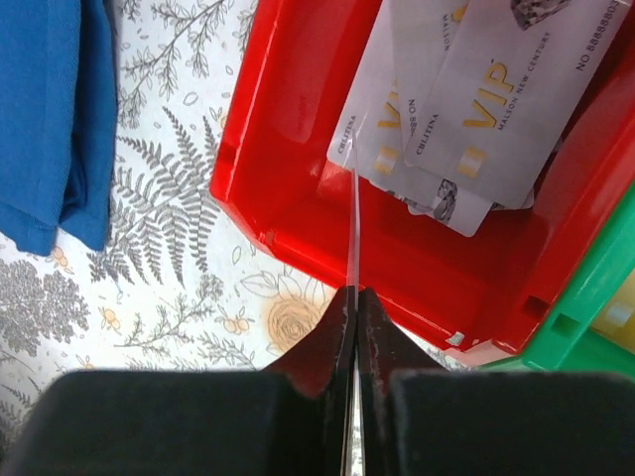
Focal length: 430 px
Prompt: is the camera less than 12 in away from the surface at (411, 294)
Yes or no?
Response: yes

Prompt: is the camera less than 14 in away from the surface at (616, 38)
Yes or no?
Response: yes

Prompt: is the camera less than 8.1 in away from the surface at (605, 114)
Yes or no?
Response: yes

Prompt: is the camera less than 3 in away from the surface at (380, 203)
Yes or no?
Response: no

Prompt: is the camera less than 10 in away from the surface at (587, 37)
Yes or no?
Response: yes

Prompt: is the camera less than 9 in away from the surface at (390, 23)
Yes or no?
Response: yes

